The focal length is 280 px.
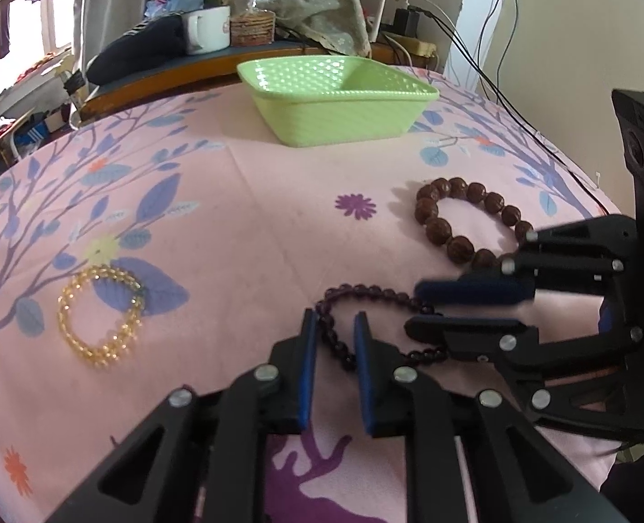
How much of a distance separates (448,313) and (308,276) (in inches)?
2.95

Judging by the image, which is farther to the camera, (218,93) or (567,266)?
(218,93)

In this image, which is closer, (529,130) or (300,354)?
(300,354)

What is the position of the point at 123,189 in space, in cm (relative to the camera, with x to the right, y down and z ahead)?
(-16.1, -5.7, 17.8)

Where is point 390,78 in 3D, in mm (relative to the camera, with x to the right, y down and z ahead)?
(77, -212, 267)

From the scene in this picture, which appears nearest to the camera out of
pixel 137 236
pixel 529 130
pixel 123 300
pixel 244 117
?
pixel 123 300

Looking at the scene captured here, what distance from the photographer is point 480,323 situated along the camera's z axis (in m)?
0.10

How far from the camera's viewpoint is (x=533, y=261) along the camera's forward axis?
0.10 m

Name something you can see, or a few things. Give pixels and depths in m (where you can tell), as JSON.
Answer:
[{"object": "dark purple beaded string", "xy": [365, 293]}, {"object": "green plastic basket", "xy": [330, 100], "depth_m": 0.178}]

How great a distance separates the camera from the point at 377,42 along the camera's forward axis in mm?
450

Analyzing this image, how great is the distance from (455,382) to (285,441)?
0.08 metres

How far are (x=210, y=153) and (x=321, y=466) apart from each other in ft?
0.75

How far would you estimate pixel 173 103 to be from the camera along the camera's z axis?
292 millimetres

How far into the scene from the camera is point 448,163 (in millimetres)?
224

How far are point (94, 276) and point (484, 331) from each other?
0.21 metres

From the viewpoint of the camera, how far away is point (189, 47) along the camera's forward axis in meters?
0.32

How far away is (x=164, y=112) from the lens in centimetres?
27.5

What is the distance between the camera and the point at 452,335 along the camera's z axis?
0.356 ft
